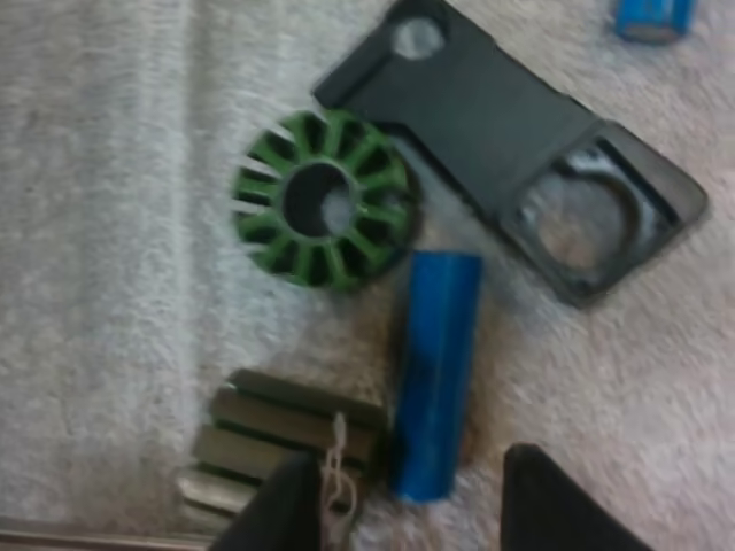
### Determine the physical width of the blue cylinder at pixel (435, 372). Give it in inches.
0.6 inches

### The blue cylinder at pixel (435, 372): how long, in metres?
0.062 metres

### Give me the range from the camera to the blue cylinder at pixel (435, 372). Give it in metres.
0.168 metres

